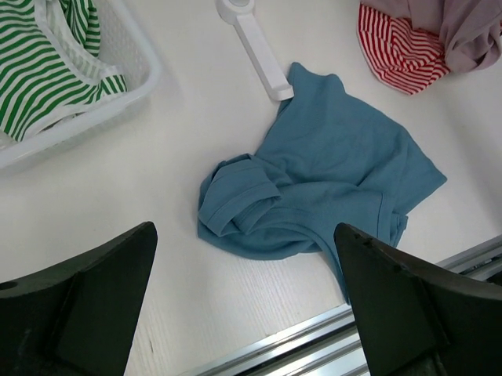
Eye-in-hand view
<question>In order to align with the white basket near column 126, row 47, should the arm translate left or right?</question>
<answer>left</answer>
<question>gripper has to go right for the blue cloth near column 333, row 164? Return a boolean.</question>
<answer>true</answer>
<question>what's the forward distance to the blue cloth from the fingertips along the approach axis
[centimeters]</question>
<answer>about 24.1 centimetres</answer>
